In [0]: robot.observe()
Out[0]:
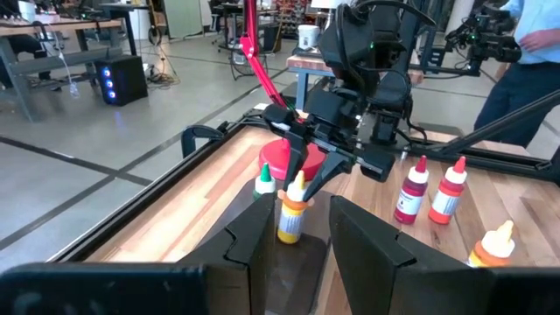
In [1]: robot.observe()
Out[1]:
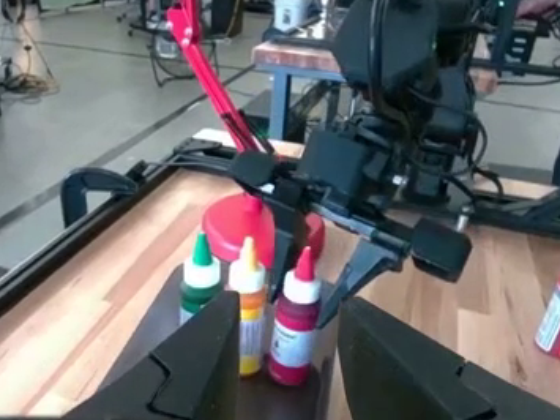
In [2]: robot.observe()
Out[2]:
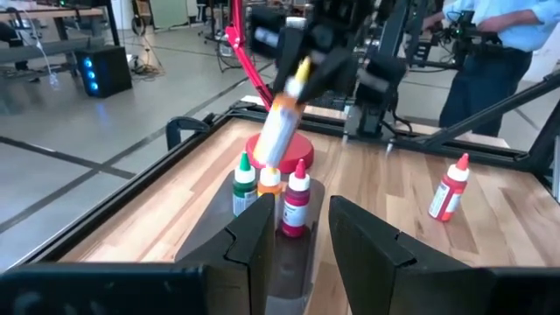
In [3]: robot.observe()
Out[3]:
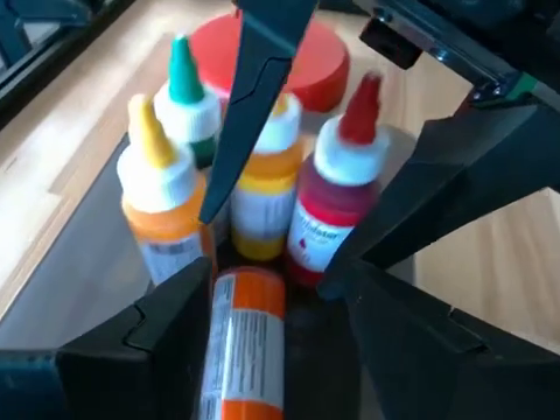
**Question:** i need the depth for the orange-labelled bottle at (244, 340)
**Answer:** 0.16 meters

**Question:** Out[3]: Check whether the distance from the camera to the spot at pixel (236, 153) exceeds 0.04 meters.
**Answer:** yes

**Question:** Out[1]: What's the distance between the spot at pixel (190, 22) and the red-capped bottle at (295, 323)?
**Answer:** 0.40 meters

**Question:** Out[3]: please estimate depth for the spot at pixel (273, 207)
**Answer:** 0.18 meters

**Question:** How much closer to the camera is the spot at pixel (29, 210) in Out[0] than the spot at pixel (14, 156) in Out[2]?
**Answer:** 0.40 meters

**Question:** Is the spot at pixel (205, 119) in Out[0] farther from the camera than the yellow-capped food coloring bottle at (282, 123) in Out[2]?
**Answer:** yes

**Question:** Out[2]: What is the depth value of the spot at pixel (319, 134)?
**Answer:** 0.74 meters

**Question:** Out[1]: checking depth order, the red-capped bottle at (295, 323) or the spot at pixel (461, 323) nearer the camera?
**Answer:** the red-capped bottle at (295, 323)

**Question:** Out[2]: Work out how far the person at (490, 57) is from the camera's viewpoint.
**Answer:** 1.49 meters

